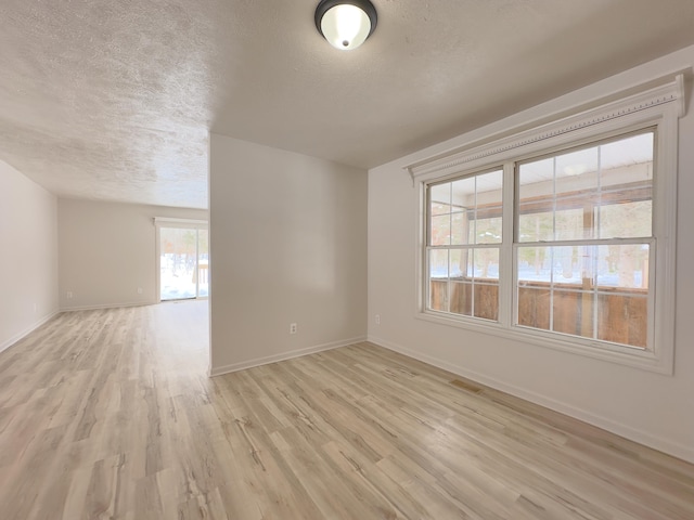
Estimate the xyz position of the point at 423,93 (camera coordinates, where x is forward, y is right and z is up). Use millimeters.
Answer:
(2156, 586, 1276)

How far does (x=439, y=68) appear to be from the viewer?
6.12 ft

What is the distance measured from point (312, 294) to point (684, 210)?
322 cm

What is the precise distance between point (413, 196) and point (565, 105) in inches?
62.7

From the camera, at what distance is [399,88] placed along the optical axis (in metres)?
2.09

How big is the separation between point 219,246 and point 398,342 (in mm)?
2439

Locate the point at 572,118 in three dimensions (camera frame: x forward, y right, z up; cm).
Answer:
(212, 170, 107)

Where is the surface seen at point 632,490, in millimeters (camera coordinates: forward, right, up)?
(1498, 1522, -1228)

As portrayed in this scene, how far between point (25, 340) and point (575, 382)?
6560 millimetres

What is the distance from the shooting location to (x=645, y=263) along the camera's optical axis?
1956mm

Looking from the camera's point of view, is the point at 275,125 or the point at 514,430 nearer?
the point at 514,430

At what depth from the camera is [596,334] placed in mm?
2170

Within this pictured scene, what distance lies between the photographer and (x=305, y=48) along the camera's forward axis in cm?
168

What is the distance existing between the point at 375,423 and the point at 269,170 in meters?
2.75

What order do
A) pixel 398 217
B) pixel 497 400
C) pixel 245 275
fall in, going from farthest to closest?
pixel 398 217, pixel 245 275, pixel 497 400

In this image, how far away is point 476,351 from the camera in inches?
110

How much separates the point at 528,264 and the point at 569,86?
141 centimetres

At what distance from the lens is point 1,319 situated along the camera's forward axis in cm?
357

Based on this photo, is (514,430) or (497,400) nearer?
(514,430)

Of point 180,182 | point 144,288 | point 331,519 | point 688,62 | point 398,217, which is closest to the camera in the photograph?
point 331,519

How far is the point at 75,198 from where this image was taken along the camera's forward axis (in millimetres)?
6012

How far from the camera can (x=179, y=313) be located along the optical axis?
5.91m
